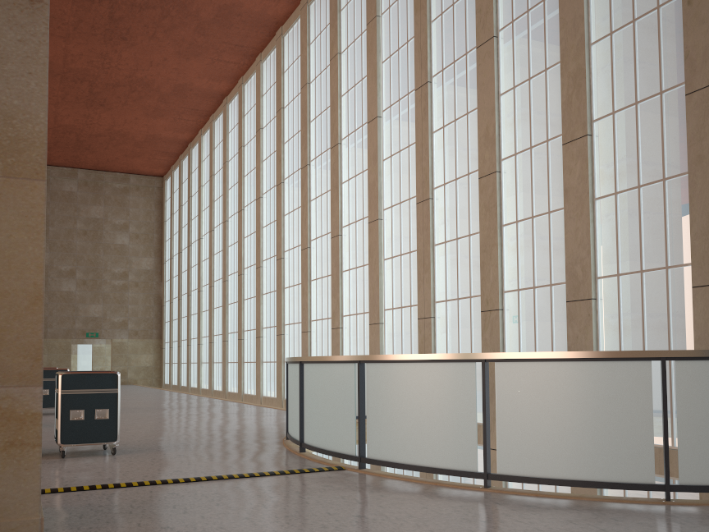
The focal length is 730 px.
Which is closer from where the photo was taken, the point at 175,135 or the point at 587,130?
the point at 587,130

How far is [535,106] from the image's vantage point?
17477mm

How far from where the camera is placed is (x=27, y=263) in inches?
288

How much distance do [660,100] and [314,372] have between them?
8.34 metres

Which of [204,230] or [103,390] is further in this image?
[204,230]

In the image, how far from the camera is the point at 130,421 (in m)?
21.0

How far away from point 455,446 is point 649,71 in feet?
29.4

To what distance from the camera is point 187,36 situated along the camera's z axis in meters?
36.0

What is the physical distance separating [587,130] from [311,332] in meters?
16.9

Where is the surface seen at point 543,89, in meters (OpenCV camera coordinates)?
(4.43, -4.12, 17.23)

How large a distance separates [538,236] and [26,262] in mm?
12352

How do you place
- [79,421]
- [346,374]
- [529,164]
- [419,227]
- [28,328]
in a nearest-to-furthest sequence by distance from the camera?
1. [28,328]
2. [346,374]
3. [79,421]
4. [529,164]
5. [419,227]

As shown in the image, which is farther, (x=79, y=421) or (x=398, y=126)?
(x=398, y=126)

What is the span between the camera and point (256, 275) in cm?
3692

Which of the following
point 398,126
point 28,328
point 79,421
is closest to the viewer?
point 28,328

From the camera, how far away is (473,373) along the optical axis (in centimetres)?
950

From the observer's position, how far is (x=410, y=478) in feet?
32.9

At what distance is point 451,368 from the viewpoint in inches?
383

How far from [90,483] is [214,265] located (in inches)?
1412

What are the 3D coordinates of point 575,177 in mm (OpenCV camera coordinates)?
(4799, -1907, 15819)

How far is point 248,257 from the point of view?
3890cm

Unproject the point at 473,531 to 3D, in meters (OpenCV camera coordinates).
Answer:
(1.17, 2.59, 6.90)

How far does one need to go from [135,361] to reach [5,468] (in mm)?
54693
